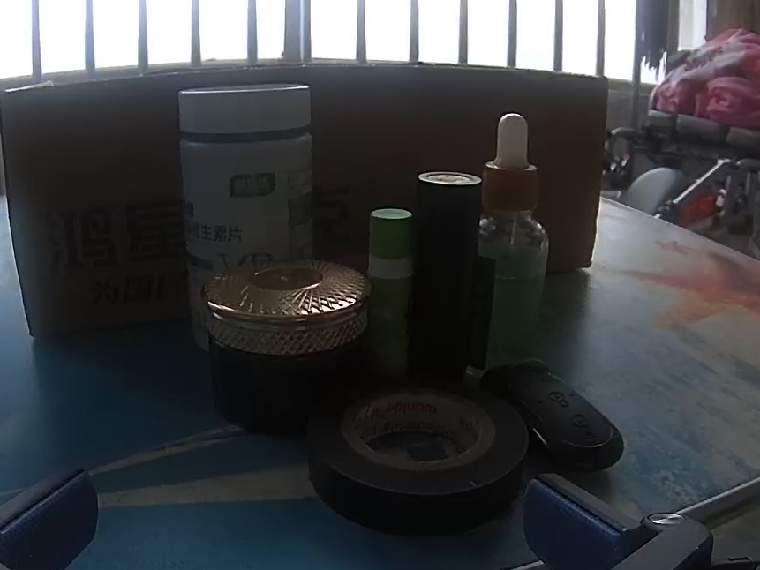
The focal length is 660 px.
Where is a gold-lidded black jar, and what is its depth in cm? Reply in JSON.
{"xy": [282, 344], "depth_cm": 21.0}
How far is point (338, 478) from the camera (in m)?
0.177
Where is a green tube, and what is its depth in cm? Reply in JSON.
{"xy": [389, 288], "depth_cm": 23.2}
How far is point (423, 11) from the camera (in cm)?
175.9
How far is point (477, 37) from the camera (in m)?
1.793
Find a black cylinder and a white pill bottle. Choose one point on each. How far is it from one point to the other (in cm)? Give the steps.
Black cylinder: pixel (447, 270), depth ≈ 22.8 cm
White pill bottle: pixel (244, 170), depth ≈ 24.0 cm
Offset in the image plane ≈ 8.2 cm
Depth offset = 24.0 - 22.8 = 1.2 cm
Distance = √(offset in the image plane² + depth offset²) = √(8.2² + 1.2²) = 8.3 cm
